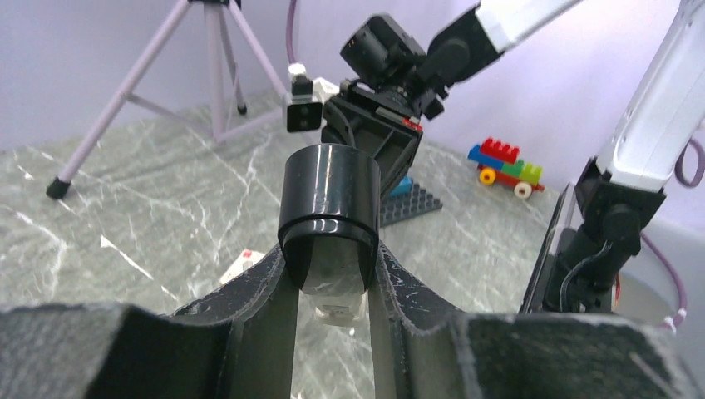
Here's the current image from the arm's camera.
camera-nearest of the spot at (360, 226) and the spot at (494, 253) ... the spot at (360, 226)
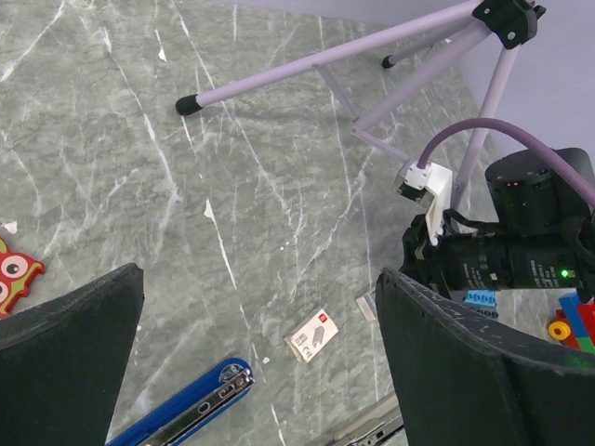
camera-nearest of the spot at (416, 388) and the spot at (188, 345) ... the spot at (416, 388)
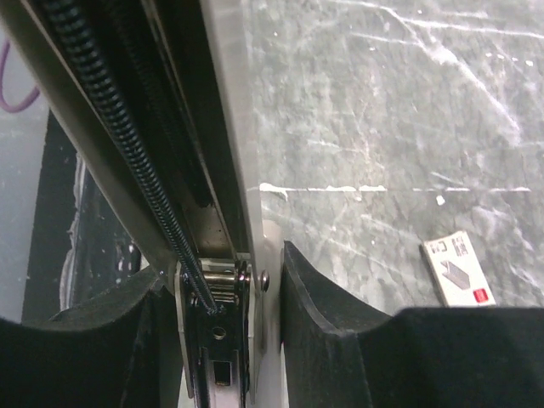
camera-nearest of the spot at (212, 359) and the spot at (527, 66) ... the spot at (212, 359)
